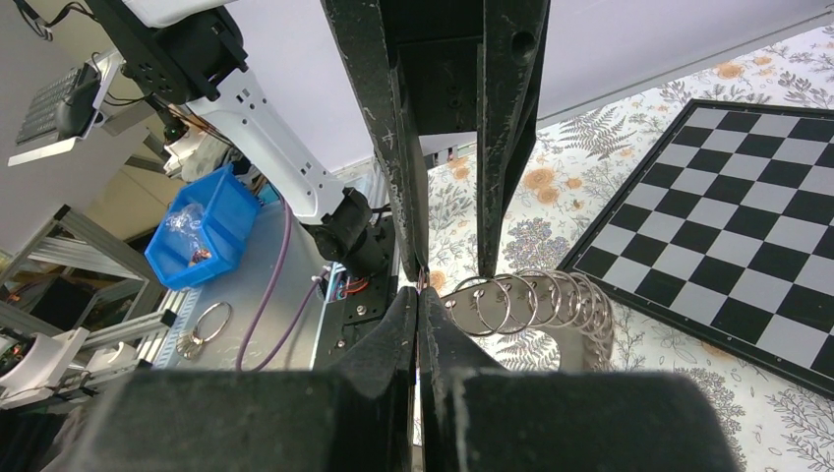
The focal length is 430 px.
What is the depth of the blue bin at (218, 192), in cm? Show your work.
Real size ≈ 24.3 cm
Opposite edges: (148, 259), (258, 202)
Size in pixels = √((258 − 148)² + (259 − 202)²) = 124 px
Depth = focal length × real size / size in pixels = 430 × 24.3 / 124 = 84.3 cm
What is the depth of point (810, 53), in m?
0.547
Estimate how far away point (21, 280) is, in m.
2.551
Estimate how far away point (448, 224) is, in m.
0.652
